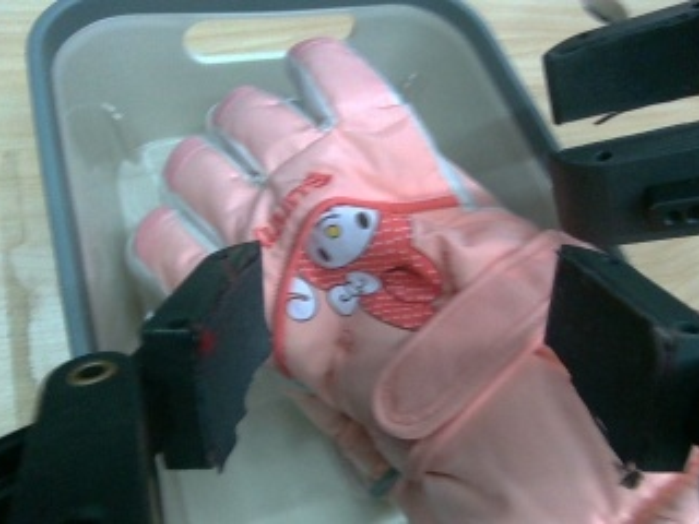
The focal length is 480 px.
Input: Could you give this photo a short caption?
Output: Pink cartoon glove in a grey tray
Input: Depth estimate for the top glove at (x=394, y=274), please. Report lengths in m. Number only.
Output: 0.131
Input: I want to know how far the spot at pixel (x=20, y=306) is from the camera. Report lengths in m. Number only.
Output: 0.216
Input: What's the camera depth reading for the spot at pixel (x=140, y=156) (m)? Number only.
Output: 0.253
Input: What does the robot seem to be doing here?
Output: Picking up or placing a glove
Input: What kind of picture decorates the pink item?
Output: It has a white-faced cartoon character in a red hood printed on it.
